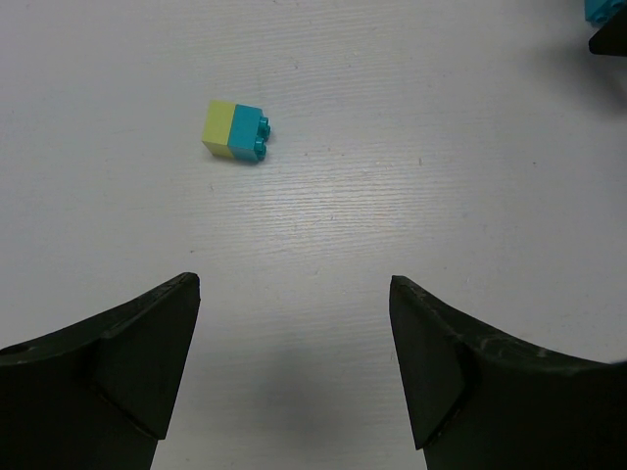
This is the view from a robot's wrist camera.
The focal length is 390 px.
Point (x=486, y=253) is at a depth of 0.30 metres.
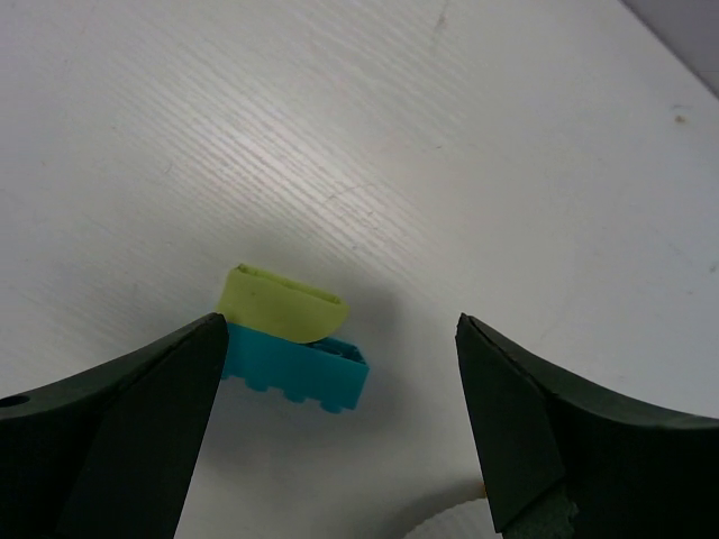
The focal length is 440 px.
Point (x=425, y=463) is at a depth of 0.22 metres.
